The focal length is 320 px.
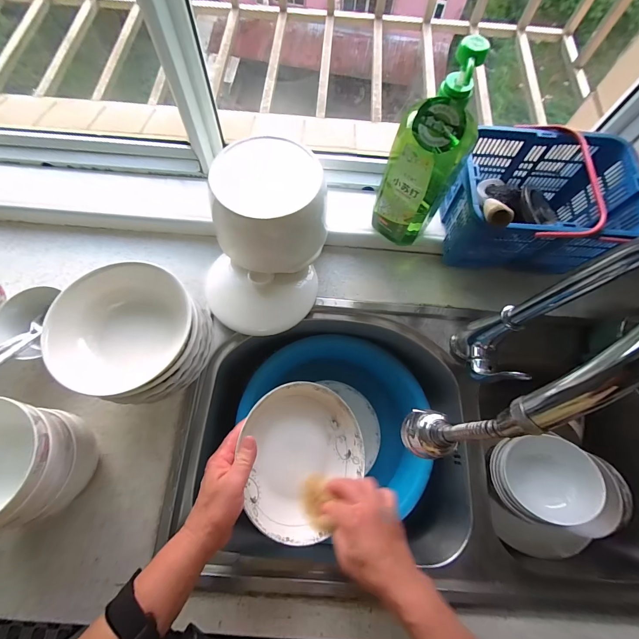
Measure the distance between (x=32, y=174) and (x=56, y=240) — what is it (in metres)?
0.128

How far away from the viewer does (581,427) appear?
1.887ft

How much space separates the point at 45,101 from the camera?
0.660 metres

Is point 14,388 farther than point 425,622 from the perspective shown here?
Yes

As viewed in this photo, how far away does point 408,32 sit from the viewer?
85.6 cm

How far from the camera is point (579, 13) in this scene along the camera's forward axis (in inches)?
31.27

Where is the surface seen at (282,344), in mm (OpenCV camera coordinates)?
(-67, 47, 582)

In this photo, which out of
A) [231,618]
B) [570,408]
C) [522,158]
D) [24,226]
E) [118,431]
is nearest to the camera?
[570,408]

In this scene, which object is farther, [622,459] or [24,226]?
[24,226]

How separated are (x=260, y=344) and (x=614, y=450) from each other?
2.047 ft

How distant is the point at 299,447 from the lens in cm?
45.8

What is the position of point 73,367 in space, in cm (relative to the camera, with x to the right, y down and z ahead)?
(-29.1, 5.8, 37.4)

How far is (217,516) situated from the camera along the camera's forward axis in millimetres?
330

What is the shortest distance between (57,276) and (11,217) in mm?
173

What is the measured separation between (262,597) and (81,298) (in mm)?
444

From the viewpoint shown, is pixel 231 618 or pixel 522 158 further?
pixel 522 158

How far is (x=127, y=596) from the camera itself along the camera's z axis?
0.291 m

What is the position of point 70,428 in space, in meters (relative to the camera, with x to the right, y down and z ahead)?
(-0.307, 0.134, 0.389)

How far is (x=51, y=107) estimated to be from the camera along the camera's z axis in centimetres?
65.5

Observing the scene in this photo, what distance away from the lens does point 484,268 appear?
0.592 meters

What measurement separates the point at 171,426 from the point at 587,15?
1289 mm

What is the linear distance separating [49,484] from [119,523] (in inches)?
4.96

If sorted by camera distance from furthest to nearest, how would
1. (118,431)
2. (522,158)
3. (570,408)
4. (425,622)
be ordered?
(522,158) → (118,431) → (425,622) → (570,408)
